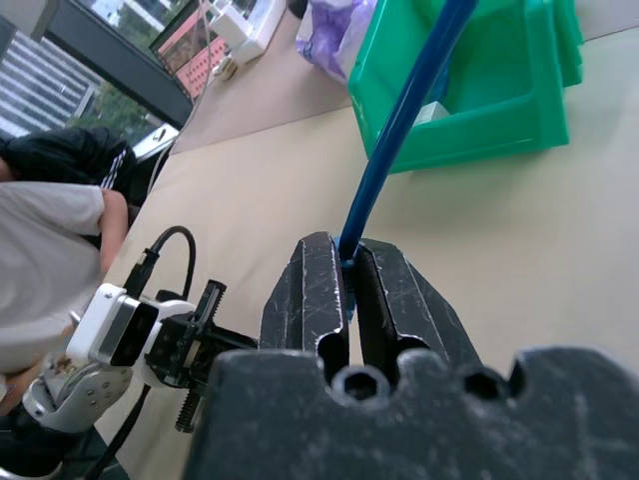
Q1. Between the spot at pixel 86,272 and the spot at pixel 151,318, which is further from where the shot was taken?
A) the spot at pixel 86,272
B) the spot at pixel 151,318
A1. A) the spot at pixel 86,272

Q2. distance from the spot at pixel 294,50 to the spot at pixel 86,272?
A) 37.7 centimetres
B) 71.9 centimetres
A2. B) 71.9 centimetres

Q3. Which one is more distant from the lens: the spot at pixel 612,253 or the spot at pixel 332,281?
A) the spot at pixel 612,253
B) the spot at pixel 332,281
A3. A) the spot at pixel 612,253

